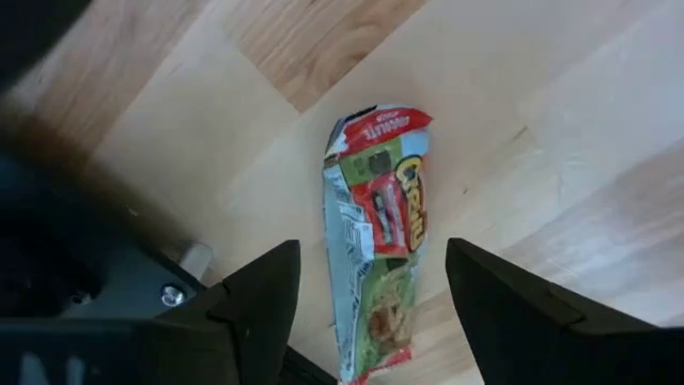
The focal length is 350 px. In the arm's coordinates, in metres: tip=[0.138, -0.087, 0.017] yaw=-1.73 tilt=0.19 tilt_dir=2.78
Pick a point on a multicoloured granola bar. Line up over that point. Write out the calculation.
Multicoloured granola bar: pixel (376, 237)
Spot straight below the gripper: (375, 238)
Error right in the image ≈ 0.001 m
Error up in the image ≈ 0.000 m
Image right, in the arm's axes = (cos(yaw), sin(yaw)) = (cos(-1.73), sin(-1.73)) = (-0.159, -0.987)
Image up, in the arm's axes = (-sin(yaw), cos(yaw)) = (0.987, -0.159)
Move = error right × image right + error up × image up = 0.001 × (-0.159, -0.987) + 0.000 × (0.987, -0.159) = (0.000, -0.001) m
Target = tip + move = (0.138, -0.087) + (0.000, -0.001) = (0.138, -0.088) m
Distance to move = √(0.000² + (-0.001)²) = 0.001 m
Lined up before moving (within 0.02 m)? 0.001 < 0.02, so yes
